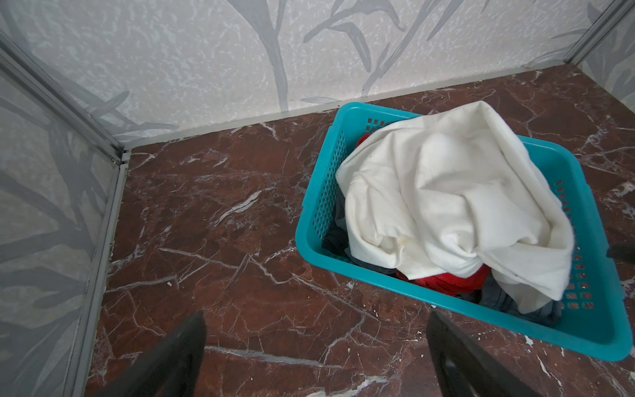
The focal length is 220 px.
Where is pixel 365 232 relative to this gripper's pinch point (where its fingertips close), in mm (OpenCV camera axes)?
(59, -12, 171)

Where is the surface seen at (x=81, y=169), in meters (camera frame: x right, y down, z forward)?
(-0.453, -0.051, 0.427)

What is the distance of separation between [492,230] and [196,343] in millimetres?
206

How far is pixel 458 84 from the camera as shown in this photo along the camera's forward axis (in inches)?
21.76

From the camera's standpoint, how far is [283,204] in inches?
16.00

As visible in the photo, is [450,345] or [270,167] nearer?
[450,345]

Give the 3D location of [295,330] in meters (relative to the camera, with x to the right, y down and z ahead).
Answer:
(-0.029, 0.176, 0.315)

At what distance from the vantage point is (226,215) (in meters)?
0.398

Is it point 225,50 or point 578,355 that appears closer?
point 578,355

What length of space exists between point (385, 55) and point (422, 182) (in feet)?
1.290

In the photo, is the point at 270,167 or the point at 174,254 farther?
the point at 270,167

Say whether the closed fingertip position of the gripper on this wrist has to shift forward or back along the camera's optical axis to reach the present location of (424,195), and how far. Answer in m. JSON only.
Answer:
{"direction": "forward", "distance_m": 0.117}

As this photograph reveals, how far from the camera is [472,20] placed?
0.480 metres

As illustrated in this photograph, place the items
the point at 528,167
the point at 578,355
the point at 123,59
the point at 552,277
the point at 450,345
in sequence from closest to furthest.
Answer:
the point at 450,345 → the point at 552,277 → the point at 528,167 → the point at 578,355 → the point at 123,59

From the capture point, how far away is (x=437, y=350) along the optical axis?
0.087 metres

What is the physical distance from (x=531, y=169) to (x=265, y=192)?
363 mm

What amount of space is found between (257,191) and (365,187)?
225mm

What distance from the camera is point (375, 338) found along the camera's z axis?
1.014 feet

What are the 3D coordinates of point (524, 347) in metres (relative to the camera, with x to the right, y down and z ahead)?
(0.283, 0.191, 0.302)

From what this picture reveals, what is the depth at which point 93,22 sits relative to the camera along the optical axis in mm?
332

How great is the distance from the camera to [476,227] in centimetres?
17.9

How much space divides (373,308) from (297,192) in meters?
0.222

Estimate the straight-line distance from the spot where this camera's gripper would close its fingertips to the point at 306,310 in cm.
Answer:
25.5

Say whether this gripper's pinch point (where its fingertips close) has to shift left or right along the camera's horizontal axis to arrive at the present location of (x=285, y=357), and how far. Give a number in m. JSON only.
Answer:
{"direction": "left", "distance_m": 0.041}

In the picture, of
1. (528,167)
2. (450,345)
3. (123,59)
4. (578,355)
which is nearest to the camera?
(450,345)

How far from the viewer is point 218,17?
367 mm

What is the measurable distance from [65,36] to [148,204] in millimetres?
262
